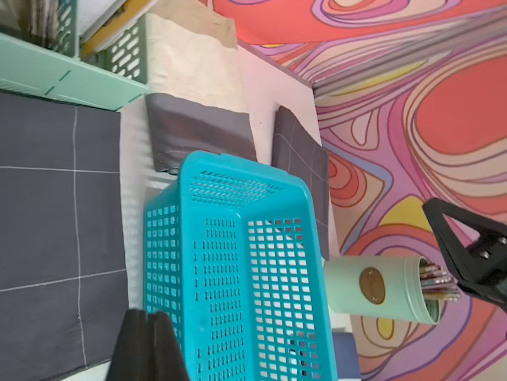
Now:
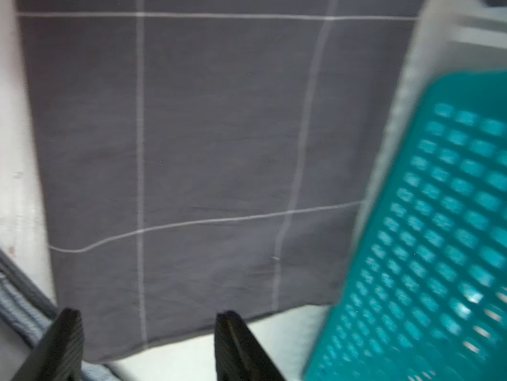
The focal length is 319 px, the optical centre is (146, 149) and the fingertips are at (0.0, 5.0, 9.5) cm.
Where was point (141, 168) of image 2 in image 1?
out of view
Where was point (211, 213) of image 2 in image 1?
[27, 281]
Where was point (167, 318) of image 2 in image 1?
out of view
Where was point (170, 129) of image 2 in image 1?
out of view
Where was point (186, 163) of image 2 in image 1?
[7, 244]
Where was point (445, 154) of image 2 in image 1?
[160, 232]
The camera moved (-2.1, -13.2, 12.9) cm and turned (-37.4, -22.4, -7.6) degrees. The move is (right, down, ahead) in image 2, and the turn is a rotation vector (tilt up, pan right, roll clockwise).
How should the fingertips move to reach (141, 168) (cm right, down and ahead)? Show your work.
Same point in image 1: out of view, so can't triangulate
Depth by eye ≈ 15.2 cm
Right of the camera = (x - centre x) * depth / focal length = (141 - 146) * 15.2 / 319 = -0.2 cm
Down from the camera = (y - centre y) * depth / focal length = (168 - 149) * 15.2 / 319 = 0.9 cm
From the fingertips = (right, down, depth) - fingertips = (-0.2, 0.9, 15.2) - (0.0, 5.0, 9.5) = (-0.2, -4.1, 5.7) cm
Between the fingers? no
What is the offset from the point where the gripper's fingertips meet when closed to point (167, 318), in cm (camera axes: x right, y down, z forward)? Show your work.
Same point in image 1: out of view, so can't triangulate
Depth by eye ≈ 19.3 cm
Right of the camera ≈ 1.3 cm
Down from the camera ≈ 9.6 cm
From the fingertips = (right, down, depth) - fingertips = (1.3, 9.6, 19.3) - (0.0, 5.0, 9.5) = (1.3, 4.6, 9.8) cm
Between the fingers? no
